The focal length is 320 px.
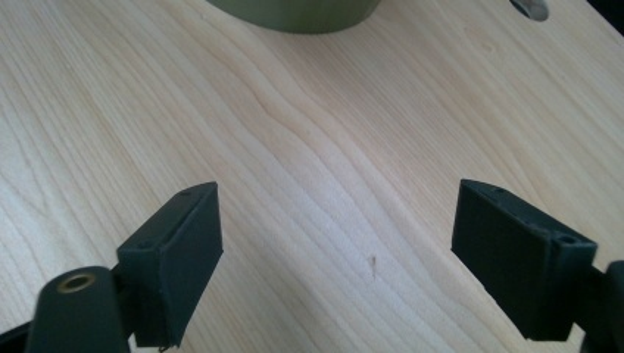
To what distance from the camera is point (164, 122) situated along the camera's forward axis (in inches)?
6.11

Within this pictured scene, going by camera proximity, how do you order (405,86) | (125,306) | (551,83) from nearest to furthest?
(125,306) < (405,86) < (551,83)

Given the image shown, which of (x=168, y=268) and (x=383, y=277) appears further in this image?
(x=383, y=277)

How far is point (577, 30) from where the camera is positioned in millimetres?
301

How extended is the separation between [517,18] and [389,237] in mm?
248

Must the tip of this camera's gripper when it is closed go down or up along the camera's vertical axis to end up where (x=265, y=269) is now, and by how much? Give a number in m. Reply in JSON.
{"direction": "down", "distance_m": 0.035}

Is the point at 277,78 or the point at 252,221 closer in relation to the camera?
the point at 252,221

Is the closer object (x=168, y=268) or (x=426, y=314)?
(x=168, y=268)

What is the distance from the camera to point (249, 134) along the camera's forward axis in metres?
0.165

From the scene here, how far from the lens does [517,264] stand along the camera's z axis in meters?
0.072

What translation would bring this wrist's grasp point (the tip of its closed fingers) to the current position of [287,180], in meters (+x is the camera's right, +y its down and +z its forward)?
(-0.021, -0.005, 0.050)

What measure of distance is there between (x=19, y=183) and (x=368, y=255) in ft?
0.509

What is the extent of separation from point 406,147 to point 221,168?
0.108 metres

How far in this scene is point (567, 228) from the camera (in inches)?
2.65

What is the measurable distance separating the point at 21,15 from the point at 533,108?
32.1 cm

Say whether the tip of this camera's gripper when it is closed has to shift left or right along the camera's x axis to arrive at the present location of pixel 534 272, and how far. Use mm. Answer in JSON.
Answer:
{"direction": "right", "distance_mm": 38}

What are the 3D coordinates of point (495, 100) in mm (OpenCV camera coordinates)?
(133, -55, 231)

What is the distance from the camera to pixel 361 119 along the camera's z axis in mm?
190

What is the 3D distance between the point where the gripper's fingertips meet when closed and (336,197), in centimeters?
5.5

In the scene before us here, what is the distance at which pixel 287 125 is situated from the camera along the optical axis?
17.4 centimetres

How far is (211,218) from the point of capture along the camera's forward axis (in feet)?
0.287

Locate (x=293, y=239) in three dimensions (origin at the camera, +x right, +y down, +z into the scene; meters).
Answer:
(-0.008, 0.030, 0.152)

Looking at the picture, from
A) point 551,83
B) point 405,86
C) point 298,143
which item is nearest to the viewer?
point 298,143

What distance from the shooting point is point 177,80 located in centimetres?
16.5

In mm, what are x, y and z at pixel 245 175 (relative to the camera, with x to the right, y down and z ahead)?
(-32, 0, 157)

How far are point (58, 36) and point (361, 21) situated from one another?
0.572 feet

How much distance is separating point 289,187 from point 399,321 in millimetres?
84
